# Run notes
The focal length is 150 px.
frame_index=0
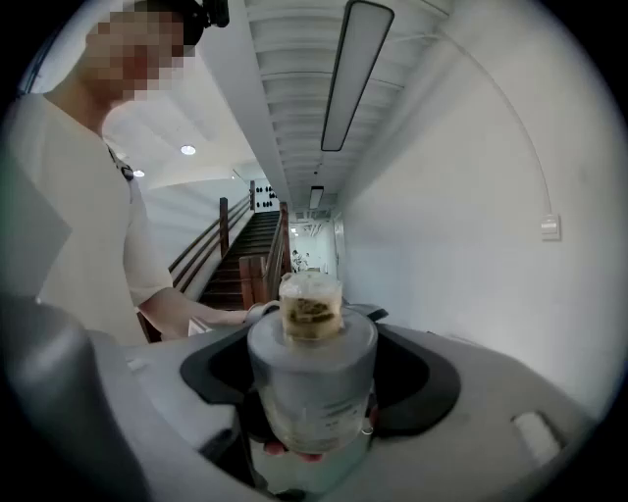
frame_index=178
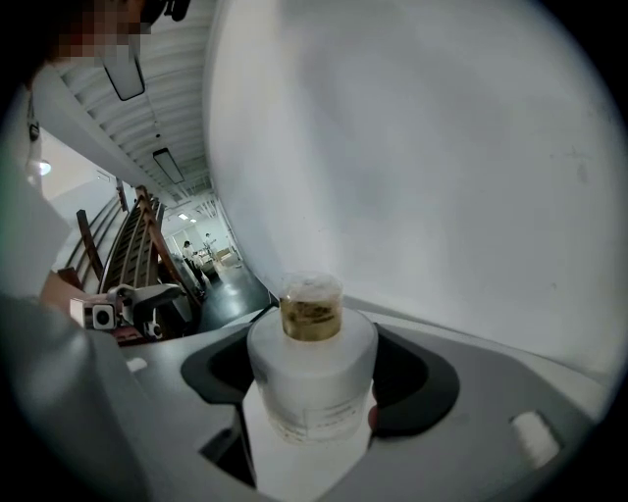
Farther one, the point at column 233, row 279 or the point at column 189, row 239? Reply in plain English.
That would be the point at column 189, row 239.

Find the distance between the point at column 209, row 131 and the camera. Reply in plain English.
1.34 m from the camera.

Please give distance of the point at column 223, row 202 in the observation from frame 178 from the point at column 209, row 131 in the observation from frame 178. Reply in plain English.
About 1.38 m.

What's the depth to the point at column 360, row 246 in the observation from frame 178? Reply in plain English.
About 0.33 m from the camera.

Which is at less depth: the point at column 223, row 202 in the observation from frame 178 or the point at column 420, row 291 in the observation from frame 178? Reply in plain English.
I'd say the point at column 420, row 291 in the observation from frame 178.

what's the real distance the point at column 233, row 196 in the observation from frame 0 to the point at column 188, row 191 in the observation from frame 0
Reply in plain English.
Looks like 2.24 m.

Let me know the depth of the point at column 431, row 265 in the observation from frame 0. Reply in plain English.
1.07 m, roughly.

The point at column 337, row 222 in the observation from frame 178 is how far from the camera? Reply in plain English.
About 0.36 m from the camera.

